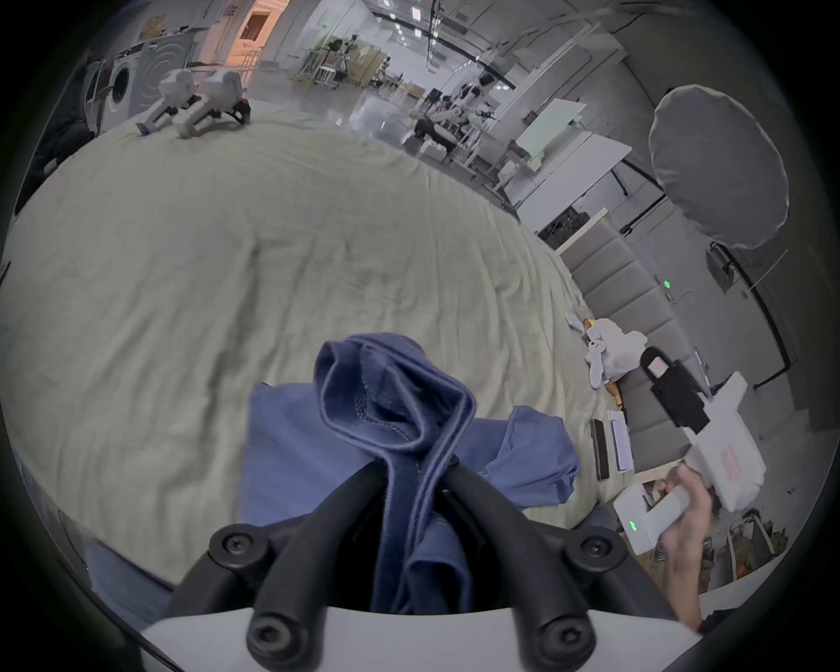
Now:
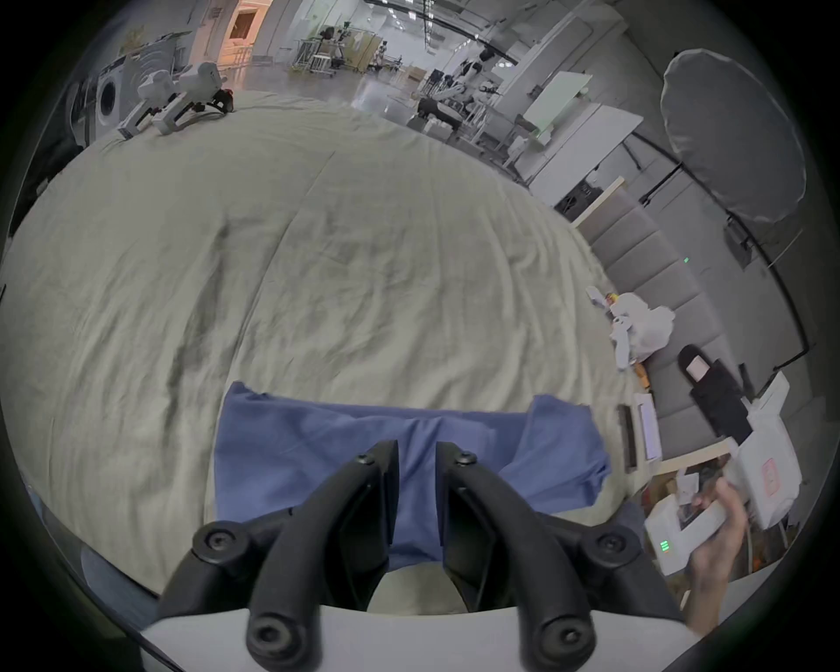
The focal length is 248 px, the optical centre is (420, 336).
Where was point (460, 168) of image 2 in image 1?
[455, 198]
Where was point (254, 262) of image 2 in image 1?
[285, 282]
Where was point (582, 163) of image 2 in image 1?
[569, 192]
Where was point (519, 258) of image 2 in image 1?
[505, 287]
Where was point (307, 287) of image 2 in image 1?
[331, 307]
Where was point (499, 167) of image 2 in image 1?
[489, 191]
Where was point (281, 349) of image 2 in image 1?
[312, 359]
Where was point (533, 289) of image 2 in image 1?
[515, 316]
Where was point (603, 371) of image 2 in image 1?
[576, 389]
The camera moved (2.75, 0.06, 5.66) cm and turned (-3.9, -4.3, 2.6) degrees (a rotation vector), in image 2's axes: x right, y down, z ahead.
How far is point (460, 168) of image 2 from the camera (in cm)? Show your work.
In image 1: (455, 198)
Lens distortion: too large to triangulate
Depth by eye ≈ 63.1 cm
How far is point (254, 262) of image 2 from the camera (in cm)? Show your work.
In image 1: (285, 282)
Lens distortion: too large to triangulate
Depth by eye ≈ 21.3 cm
